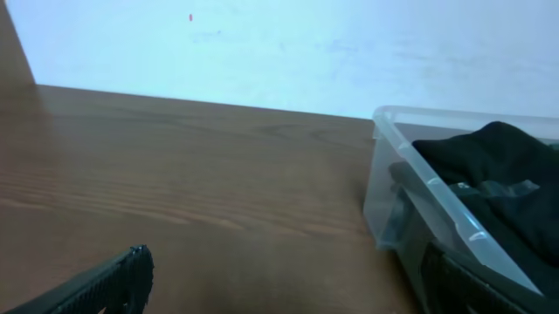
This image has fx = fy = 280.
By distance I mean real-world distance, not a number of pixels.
As the crow flies, pixel <198, 125> to pixel <37, 223> is 0.284 m.
In the comparison between pixel <538, 266> and pixel <37, 223>, the closer to the camera is pixel <538, 266>.
The offset in depth of pixel <198, 125> relative to pixel <495, 251> is 0.378 m.
In this image, the depth of pixel <449, 191> is roughly 0.188 m.
From where the picture was taken, pixel <285, 25> is about 0.522 m away.
The distance separating pixel <449, 191> and pixel <455, 207> is roughly 0.013 m.
The range from the camera to pixel <455, 207> is 0.178 m.
